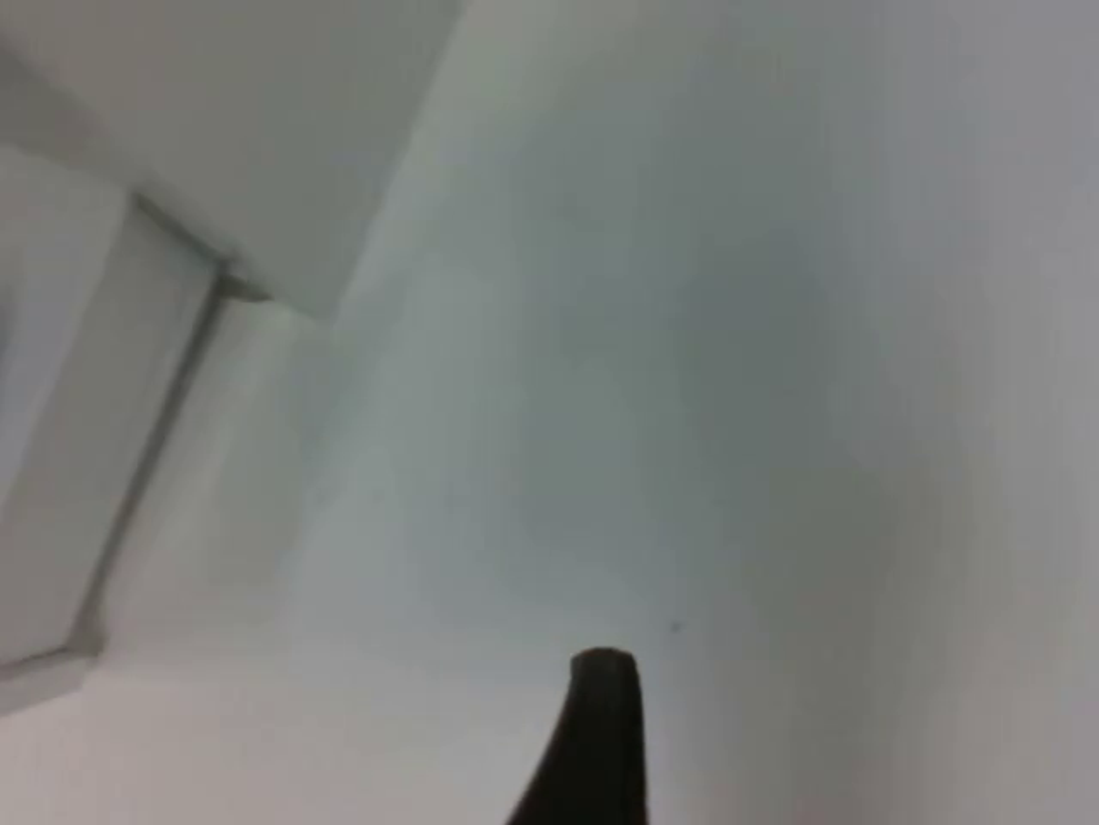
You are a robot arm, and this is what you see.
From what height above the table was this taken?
306mm
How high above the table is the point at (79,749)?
0mm
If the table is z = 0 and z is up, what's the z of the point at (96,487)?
48mm
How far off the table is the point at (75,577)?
37mm
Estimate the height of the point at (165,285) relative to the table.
59mm
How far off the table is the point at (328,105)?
60mm
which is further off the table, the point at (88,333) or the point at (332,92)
The point at (88,333)
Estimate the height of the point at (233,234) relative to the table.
78mm
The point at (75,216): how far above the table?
91mm
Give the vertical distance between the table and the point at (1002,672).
0mm
